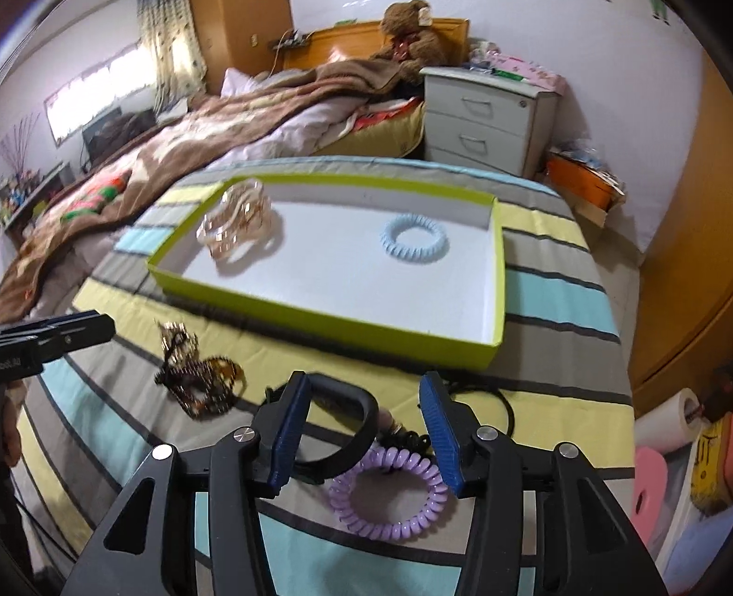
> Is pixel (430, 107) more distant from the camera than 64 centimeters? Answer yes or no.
Yes
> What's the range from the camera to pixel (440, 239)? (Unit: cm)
21.8 centimeters
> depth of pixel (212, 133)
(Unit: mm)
774 millimeters
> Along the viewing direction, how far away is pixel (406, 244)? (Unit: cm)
22.6 centimeters
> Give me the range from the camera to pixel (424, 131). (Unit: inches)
35.5 inches
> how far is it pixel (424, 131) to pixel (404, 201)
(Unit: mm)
853 millimeters
